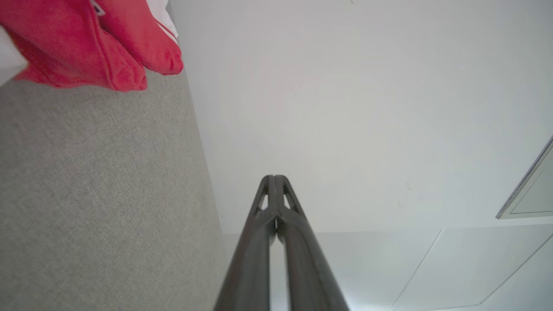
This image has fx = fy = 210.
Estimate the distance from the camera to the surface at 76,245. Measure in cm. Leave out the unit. 14.9
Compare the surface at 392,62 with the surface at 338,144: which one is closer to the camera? surface at 392,62
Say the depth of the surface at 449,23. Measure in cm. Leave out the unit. 43.7
